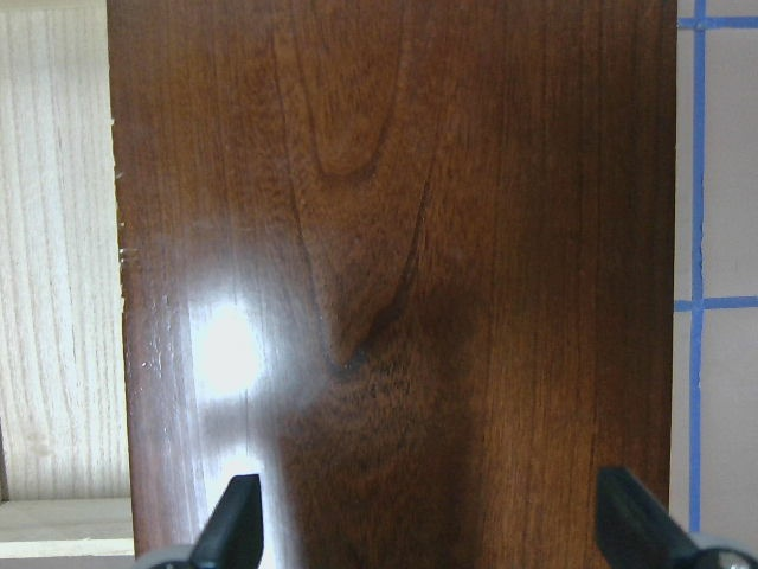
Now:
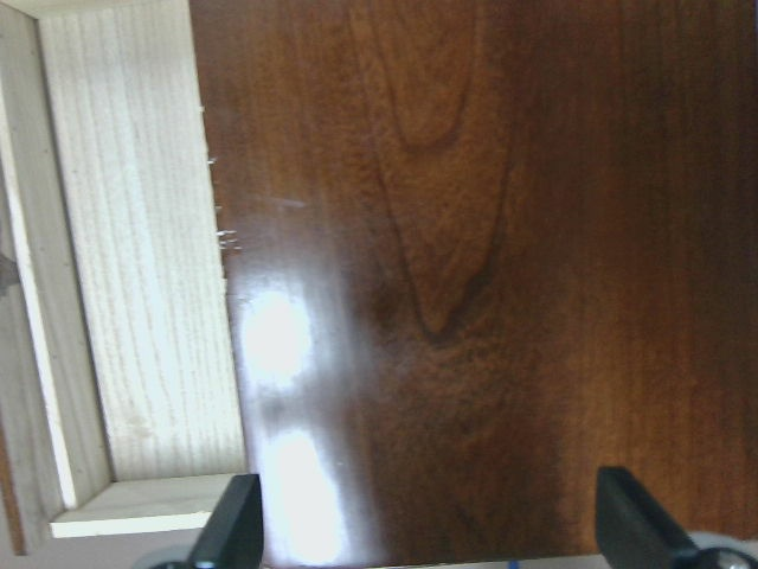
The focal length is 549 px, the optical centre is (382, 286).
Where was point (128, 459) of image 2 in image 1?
[23, 477]
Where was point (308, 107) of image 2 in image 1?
[224, 127]
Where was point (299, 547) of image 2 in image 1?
out of view
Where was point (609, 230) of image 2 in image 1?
[519, 273]
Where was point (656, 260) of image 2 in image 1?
[564, 305]
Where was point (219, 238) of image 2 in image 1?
[120, 256]
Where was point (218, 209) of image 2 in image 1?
[121, 225]
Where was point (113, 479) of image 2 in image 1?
[4, 498]
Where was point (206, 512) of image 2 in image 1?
[95, 541]
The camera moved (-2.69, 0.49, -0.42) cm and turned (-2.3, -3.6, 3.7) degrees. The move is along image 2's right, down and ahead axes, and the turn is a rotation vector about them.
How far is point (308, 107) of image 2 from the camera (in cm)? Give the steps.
In image 1: (224, 127)
Lens distortion: small
Corrected for the turn = (224, 127) rotated by (2.3, 3.6, -3.7) degrees = (249, 115)
Disparity in x = 249 - 308 = -59 px
Pixels from centre = 249 - 382 = -133 px
Depth = (focal length × move right - pixels from centre × move ahead) / disparity = (549 × (-2.69) - (-133) × (-0.42)) / (-59) = (-1476.81 - 55.86) / (-59) = -1532.67 / (-59) = 26.0 cm
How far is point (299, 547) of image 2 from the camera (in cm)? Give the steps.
In image 1: out of view, so can't triangulate
Estimated depth ≈ 27.6 cm
